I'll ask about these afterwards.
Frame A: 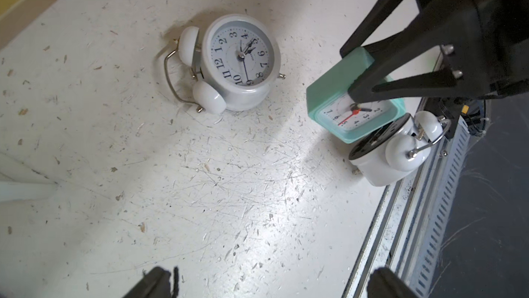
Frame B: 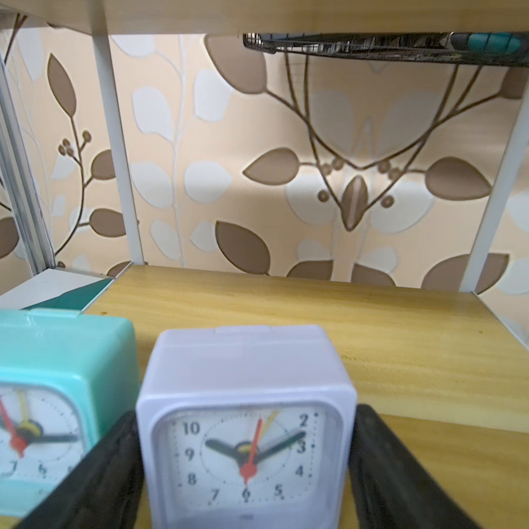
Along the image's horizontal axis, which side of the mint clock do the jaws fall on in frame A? Left.
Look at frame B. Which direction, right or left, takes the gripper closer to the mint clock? Left.
